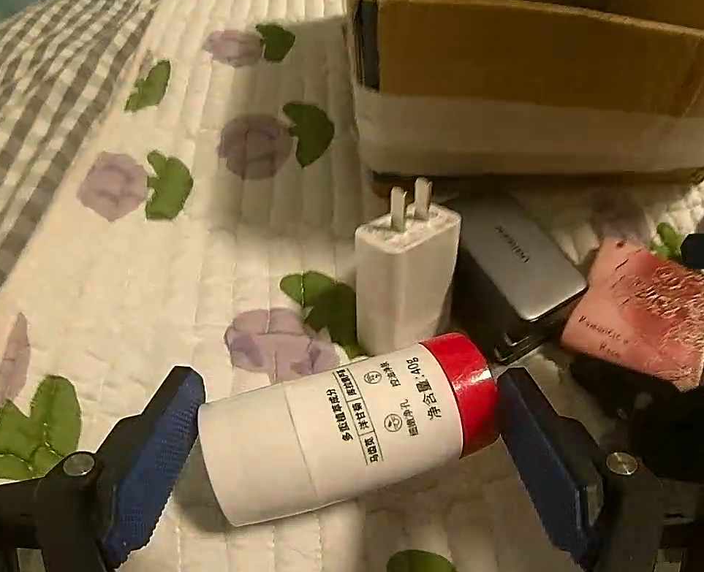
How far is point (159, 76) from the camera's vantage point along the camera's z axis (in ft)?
0.809

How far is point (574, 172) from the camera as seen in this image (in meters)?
0.197

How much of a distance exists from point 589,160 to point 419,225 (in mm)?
99

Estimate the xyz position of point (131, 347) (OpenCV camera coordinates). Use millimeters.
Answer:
(-76, 22, 141)

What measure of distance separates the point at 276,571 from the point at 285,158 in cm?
19.0

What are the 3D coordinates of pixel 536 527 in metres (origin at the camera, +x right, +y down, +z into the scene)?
(0.065, 0.086, 0.133)

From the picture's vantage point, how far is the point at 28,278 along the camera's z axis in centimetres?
12.8

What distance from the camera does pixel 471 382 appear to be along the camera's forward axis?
0.366ft

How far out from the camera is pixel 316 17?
29.8 centimetres

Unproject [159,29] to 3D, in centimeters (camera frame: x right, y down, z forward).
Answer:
(-14.1, -18.4, 26.7)

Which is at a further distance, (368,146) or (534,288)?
(368,146)

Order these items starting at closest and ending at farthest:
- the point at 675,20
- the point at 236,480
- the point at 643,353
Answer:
the point at 236,480
the point at 643,353
the point at 675,20

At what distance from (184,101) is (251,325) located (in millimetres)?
155

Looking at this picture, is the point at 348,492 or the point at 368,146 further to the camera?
the point at 368,146

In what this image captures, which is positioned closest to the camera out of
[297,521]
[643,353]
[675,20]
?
[297,521]

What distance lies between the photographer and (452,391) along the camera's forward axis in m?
0.109

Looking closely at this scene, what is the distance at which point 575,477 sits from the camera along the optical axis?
0.071 m

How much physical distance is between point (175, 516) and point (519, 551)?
0.113 meters

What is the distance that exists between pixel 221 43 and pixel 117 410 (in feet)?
0.832

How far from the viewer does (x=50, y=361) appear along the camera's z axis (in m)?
0.117

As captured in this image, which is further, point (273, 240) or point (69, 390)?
point (273, 240)

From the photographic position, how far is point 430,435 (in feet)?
0.347

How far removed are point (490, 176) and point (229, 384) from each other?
0.150 meters
